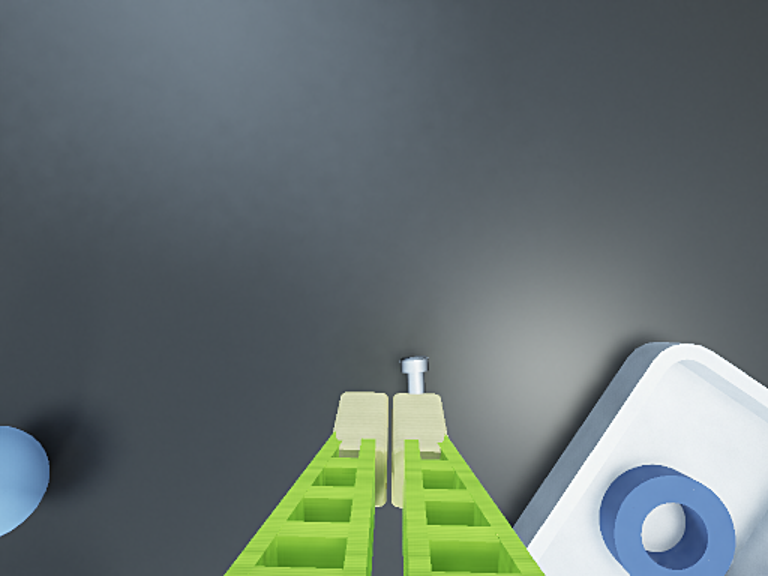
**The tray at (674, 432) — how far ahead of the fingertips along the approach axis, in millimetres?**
138mm along the approach axis.

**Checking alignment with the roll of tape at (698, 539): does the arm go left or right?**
From what I can see, right.

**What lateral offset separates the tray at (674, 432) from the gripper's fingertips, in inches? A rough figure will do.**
6in to the right or so.

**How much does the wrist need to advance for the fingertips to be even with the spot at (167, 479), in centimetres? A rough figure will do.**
The spot at (167, 479): 14cm.

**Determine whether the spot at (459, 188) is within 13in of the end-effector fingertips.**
yep

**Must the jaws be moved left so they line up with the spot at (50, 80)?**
yep

